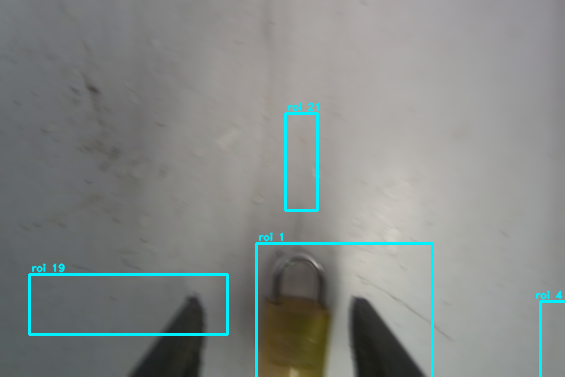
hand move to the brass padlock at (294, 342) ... right: 0.6 centimeters, then down: 1.1 centimeters, then back: 0.0 centimeters
